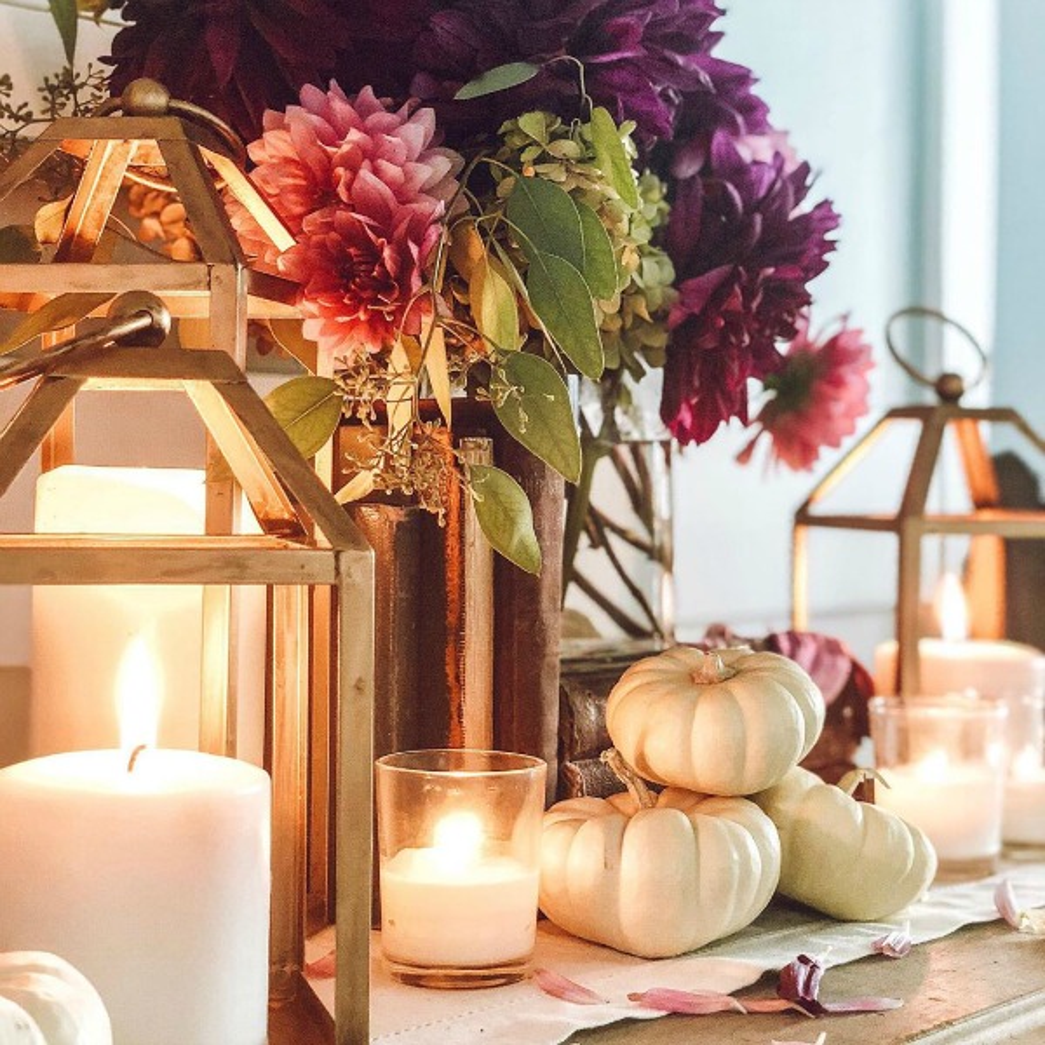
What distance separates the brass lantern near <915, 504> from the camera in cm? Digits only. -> 104.9
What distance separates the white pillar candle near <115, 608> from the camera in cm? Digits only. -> 77.8
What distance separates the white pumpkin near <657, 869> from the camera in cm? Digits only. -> 78.6
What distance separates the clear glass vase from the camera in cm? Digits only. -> 96.8
